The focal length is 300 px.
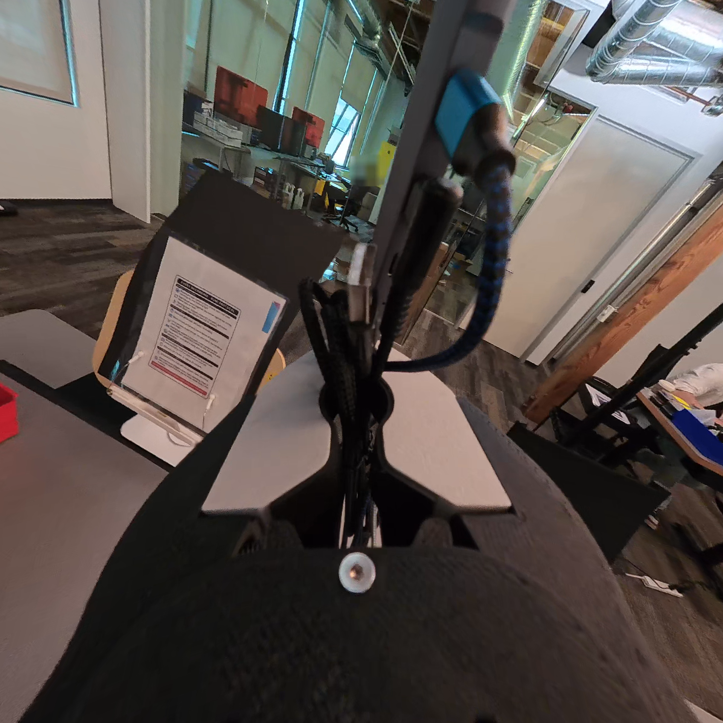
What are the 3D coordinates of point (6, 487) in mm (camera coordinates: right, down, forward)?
(-588, 208, 502)

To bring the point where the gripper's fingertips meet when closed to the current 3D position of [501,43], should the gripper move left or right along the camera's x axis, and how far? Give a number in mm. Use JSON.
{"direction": "right", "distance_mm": 1517}

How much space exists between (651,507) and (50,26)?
4.23 m

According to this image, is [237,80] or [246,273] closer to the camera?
[246,273]

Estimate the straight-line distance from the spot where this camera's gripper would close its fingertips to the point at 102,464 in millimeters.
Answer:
691

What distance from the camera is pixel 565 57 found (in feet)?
7.21

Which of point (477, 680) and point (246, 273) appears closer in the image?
point (477, 680)

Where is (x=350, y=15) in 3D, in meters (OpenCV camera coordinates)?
(-0.176, -5.487, 4.807)

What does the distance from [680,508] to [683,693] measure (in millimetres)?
1837

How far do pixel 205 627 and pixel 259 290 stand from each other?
1.595 feet

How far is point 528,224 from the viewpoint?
10.937 ft

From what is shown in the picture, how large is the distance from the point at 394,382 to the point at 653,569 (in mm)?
2939

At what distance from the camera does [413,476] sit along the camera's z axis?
0.07m

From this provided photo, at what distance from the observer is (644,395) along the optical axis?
1934 millimetres

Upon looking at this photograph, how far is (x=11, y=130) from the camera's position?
2155mm

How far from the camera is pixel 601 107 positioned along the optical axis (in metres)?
2.70

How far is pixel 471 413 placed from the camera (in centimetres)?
8.9

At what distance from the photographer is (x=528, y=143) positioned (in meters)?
3.48

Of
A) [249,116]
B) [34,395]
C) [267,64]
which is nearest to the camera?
[34,395]

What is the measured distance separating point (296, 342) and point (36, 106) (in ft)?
8.33

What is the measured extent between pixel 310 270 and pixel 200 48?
4.33 m

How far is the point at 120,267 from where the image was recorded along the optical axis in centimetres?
226.8

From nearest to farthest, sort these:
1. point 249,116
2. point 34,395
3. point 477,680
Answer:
point 477,680 < point 34,395 < point 249,116

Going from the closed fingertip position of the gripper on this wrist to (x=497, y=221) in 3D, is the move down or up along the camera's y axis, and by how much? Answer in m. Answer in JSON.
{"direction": "up", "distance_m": 0.017}

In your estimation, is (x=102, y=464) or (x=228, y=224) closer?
(x=228, y=224)

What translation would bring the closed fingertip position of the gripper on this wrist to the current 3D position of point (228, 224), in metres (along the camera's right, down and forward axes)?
(-0.228, -0.229, 0.376)

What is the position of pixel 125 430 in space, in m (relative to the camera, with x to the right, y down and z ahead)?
(-0.501, 0.148, 0.644)
